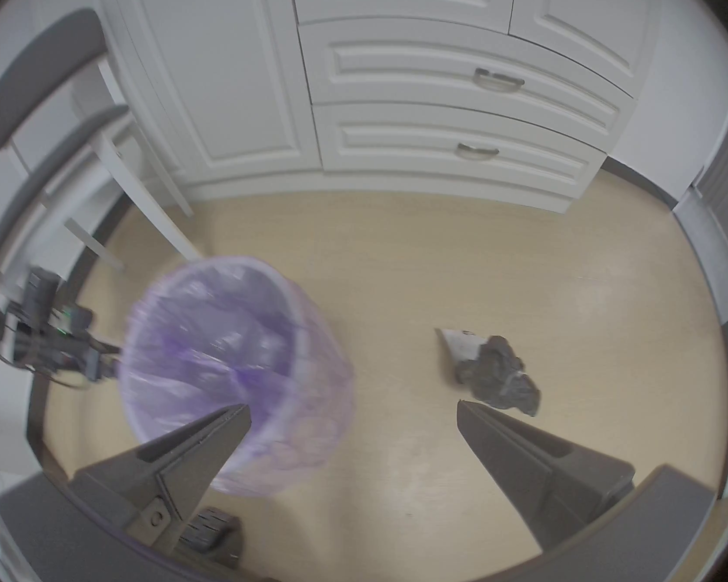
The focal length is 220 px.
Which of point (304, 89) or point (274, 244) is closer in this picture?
point (304, 89)

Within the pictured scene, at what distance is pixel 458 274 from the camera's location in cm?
50.2

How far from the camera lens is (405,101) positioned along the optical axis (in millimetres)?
395

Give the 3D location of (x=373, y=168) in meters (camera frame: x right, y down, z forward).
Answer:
(0.028, -0.327, 0.563)

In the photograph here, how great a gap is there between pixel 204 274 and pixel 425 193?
61.6 cm

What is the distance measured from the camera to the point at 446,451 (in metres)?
0.332

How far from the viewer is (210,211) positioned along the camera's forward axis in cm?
63.8

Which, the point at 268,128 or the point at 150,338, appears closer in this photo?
the point at 150,338

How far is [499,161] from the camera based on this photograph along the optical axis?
492 mm

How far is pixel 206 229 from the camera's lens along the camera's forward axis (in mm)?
596

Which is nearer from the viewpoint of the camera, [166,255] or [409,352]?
[409,352]

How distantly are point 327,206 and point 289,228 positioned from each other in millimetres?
125

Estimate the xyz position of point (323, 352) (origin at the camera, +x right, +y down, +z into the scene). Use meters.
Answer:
(-0.037, 0.057, 0.203)

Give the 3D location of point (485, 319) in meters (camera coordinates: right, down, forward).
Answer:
(0.258, 0.059, 0.449)

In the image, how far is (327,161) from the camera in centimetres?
54.6

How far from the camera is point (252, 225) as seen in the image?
23.31 inches

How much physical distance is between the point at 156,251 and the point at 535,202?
48.57 inches

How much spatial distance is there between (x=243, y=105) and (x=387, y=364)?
2.168 feet

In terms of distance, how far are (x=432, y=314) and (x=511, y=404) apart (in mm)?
235

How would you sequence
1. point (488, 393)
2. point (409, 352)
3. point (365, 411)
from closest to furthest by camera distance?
1. point (488, 393)
2. point (365, 411)
3. point (409, 352)

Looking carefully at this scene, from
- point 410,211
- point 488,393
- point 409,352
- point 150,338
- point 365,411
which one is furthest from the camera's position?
point 410,211

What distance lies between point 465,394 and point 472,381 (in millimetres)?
97

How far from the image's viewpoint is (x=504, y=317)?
1.473 feet
